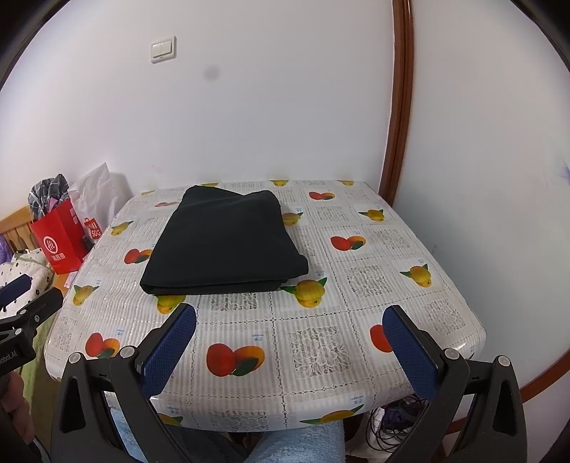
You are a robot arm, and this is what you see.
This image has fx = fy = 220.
depth of pixel column 162, row 190: 70.5 cm
depth of pixel column 261, row 372: 26.8 cm
depth of pixel column 124, row 315: 30.5 cm
depth of pixel column 331, row 418: 23.4 cm
depth of pixel column 373, row 83: 55.0 cm
depth of pixel column 286, row 226: 54.0 cm
sensor-to-pixel column 221, row 216 distance: 46.1 cm
Distance (pixel column 286, row 226, pixel column 331, row 418): 42.5 cm
